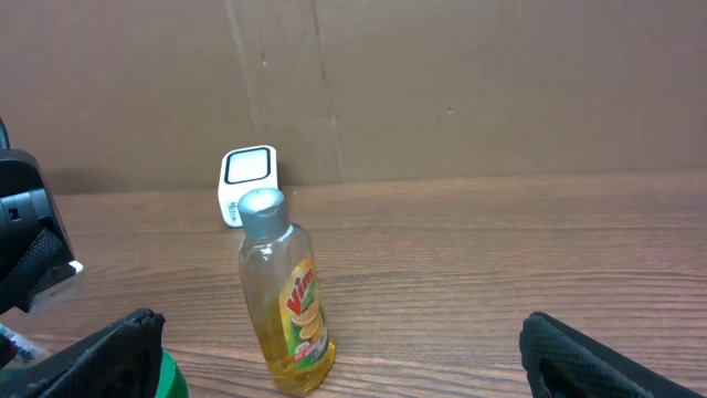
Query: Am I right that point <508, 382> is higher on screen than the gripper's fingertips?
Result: no
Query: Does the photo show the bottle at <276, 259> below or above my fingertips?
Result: above
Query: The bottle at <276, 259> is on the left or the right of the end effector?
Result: left
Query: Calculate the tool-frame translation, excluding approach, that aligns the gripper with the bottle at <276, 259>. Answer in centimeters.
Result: left: 5 cm, then down: 7 cm
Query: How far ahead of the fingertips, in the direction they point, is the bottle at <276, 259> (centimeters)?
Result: 13 cm
